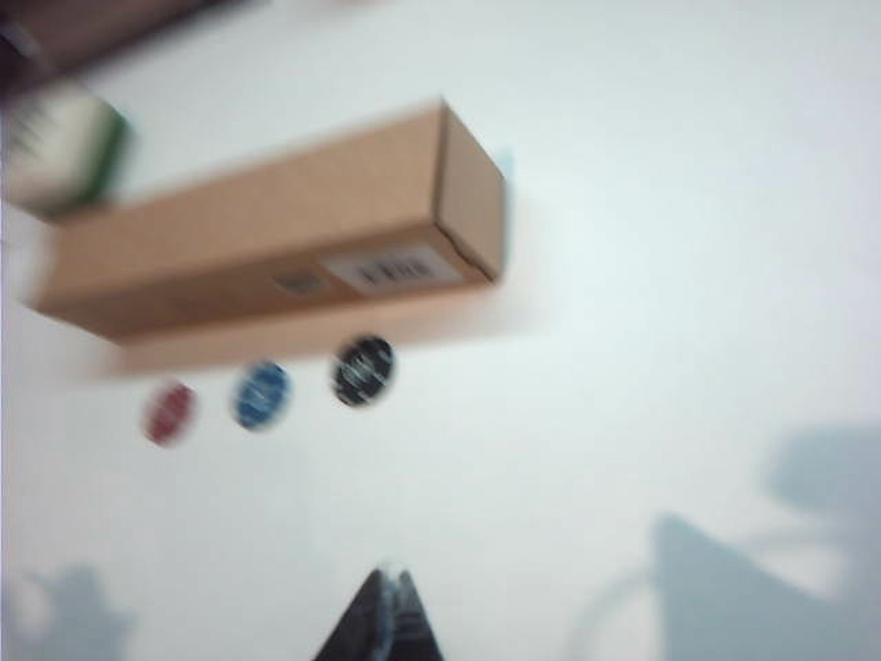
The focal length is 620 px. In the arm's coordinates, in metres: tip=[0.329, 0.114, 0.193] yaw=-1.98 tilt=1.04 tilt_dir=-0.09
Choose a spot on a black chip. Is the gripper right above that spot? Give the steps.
Black chip: at (362, 369)
Spot straight below the gripper: (636, 592)
Error right in the picture ≈ -0.128 m
Error up in the picture ≈ 0.102 m
Picture right, in the arm's axes = (cos(yaw), sin(yaw)) = (cos(-1.98), sin(-1.98)) = (-0.398, -0.917)
Picture up, in the arm's axes = (-sin(yaw), cos(yaw)) = (0.917, -0.398)
Move = error right × picture right + error up × picture up = -0.128 × (-0.398, -0.917) + 0.102 × (0.917, -0.398) = (0.144, 0.077) m
New position = tip + move = (0.329, 0.114) + (0.144, 0.077) = (0.473, 0.191) m
Distance to move = √(0.144² + 0.077²) = 0.163 m
Lined up (within 0.02 m)? 0.163 ≥ 0.02, so no
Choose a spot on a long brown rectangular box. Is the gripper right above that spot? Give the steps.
Long brown rectangular box: at (277, 227)
Spot straight below the gripper: (636, 592)
Error right in the picture ≈ -0.138 m
Error up in the picture ≈ 0.155 m
Picture right, in the arm's axes = (cos(yaw), sin(yaw)) = (cos(-1.98), sin(-1.98)) = (-0.398, -0.917)
Picture up, in the arm's axes = (-sin(yaw), cos(yaw)) = (0.917, -0.398)
Move = error right × picture right + error up × picture up = -0.138 × (-0.398, -0.917) + 0.155 × (0.917, -0.398) = (0.197, 0.065) m
New position = tip + move = (0.329, 0.114) + (0.197, 0.065) = (0.526, 0.179) m
Distance to move = √(0.197² + 0.065²) = 0.207 m
Lined up (within 0.02 m)? 0.207 ≥ 0.02, so no
